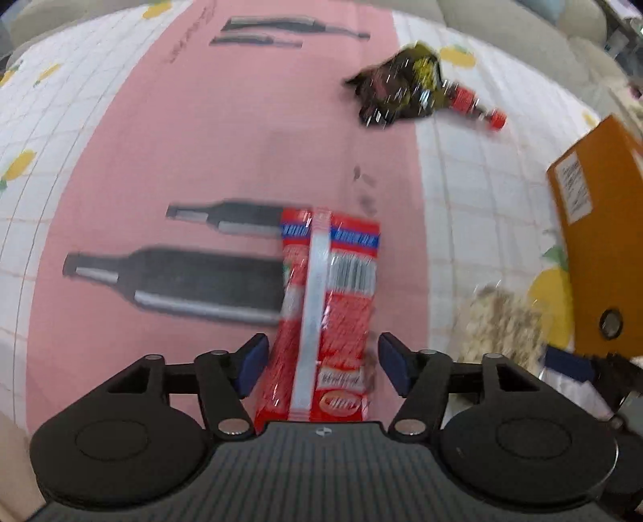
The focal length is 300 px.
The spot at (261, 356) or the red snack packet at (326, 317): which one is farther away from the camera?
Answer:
the red snack packet at (326, 317)
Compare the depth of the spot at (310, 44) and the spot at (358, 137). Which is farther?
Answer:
the spot at (310, 44)
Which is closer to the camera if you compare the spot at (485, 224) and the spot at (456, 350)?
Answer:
the spot at (456, 350)
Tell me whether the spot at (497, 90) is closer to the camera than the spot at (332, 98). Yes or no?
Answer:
no
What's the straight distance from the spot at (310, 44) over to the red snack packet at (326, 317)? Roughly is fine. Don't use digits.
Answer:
eleven inches
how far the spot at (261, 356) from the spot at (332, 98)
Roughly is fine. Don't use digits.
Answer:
nine inches
